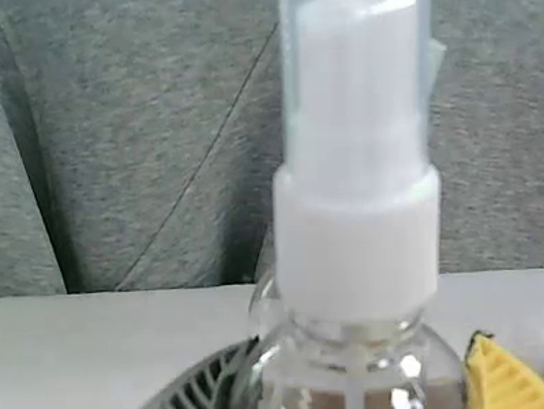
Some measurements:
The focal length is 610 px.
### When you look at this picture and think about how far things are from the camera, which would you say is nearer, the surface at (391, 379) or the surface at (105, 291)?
surface at (391, 379)

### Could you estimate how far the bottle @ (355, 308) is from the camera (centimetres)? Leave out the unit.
8.8

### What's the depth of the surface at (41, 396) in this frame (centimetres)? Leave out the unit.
25.9

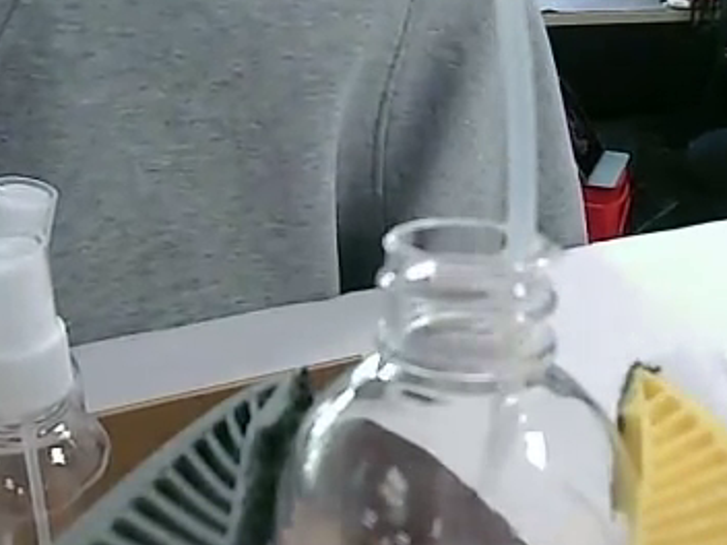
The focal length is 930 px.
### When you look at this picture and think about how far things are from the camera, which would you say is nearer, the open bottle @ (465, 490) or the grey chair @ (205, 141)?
open bottle

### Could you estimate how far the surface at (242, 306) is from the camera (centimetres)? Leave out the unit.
53.6

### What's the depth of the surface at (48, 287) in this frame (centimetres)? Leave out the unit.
24.3

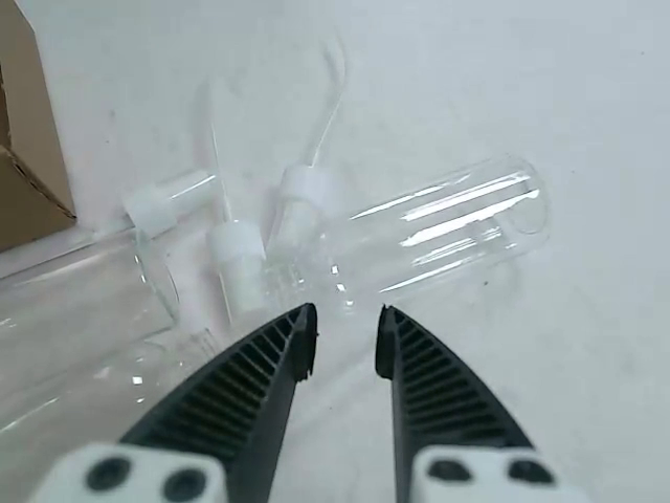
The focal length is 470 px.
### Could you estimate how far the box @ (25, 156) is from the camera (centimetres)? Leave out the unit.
19.1

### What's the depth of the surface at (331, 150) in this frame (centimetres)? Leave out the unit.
24.0

